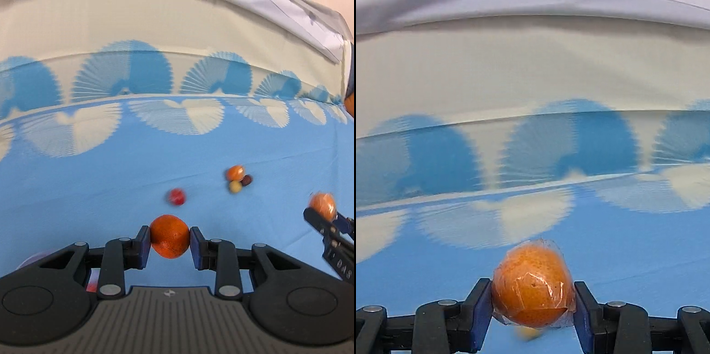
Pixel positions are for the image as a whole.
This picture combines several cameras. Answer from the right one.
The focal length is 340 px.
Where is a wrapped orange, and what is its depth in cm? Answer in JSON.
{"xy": [533, 288], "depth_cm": 12.4}
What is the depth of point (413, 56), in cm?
52.4
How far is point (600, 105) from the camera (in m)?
0.587
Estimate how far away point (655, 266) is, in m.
0.403
